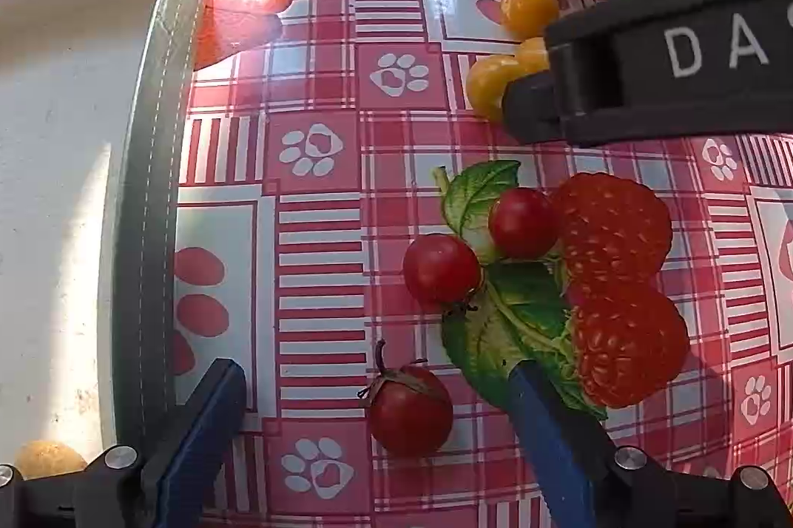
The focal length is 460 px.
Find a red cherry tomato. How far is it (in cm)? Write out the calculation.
Location: (521, 220)
Edges: (523, 188), (523, 258)
Size in the image = 258 − 188 = 70 px
Real size ≈ 1.9 cm
Depth = focal length × real size / size in the image = 460 × 1.9 / 70 = 12.5 cm
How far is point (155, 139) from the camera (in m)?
0.115
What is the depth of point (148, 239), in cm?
10.9
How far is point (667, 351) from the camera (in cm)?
12.5
